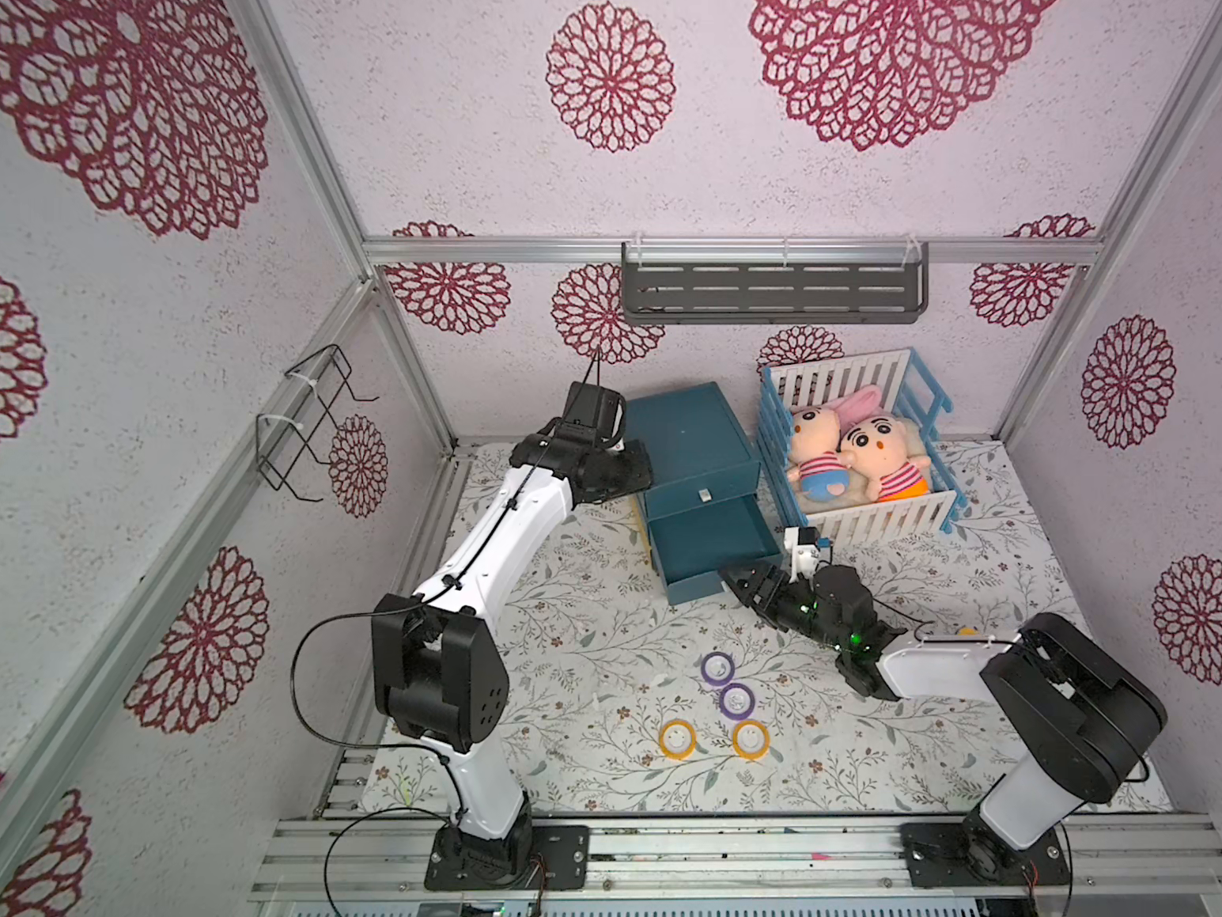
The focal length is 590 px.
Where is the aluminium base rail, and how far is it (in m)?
(829, 856), 0.768 m
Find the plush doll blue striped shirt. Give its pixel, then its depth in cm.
(826, 479), 103.8 cm
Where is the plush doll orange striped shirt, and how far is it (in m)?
(877, 448), 1.020 m
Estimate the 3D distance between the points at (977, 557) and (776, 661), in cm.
42.5
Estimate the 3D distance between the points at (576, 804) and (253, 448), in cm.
61.1
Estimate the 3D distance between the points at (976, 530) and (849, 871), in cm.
63.3
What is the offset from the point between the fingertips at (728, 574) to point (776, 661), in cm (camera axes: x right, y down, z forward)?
7.8, 14.3, 5.4
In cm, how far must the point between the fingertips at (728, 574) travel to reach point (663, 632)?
17.3
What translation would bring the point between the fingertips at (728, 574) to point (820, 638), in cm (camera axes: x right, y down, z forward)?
11.2, 6.6, -11.6
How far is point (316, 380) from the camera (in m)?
0.804
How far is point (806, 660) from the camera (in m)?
0.931
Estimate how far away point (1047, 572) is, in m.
1.034
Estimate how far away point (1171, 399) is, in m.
0.853
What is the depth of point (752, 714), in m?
0.877
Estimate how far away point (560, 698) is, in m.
0.892
